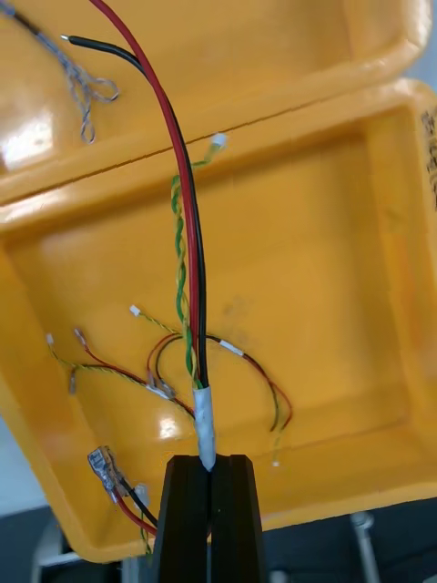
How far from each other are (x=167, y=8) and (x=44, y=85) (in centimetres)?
10.4

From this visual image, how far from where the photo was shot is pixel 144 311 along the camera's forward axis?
1.025ft

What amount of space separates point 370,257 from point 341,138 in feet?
0.318

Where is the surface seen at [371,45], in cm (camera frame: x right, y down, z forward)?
(10.4, -15.9, 23.0)

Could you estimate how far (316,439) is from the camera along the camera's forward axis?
0.347 m

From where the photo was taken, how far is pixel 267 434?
1.134 ft

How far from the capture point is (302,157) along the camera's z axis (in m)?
0.275

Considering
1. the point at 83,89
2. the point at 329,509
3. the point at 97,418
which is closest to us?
the point at 83,89

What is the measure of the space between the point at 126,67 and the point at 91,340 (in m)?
0.220

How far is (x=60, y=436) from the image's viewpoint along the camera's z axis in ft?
1.014

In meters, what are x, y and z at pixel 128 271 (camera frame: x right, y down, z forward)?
(-0.069, -0.017, 0.303)

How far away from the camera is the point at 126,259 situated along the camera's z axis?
300mm

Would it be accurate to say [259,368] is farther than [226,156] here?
Yes

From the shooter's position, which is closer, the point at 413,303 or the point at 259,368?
the point at 413,303

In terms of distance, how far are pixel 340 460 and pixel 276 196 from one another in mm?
241

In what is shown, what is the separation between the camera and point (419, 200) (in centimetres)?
22.8

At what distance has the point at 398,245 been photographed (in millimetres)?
270

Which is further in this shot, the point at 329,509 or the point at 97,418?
the point at 97,418

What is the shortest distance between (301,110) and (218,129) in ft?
0.161

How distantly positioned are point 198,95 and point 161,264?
0.132 metres

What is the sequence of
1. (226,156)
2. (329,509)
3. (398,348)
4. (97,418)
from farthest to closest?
(97,418) → (398,348) → (329,509) → (226,156)

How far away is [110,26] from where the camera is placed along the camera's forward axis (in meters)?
0.250

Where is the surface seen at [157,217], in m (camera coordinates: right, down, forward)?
(-0.043, -0.060, 0.290)
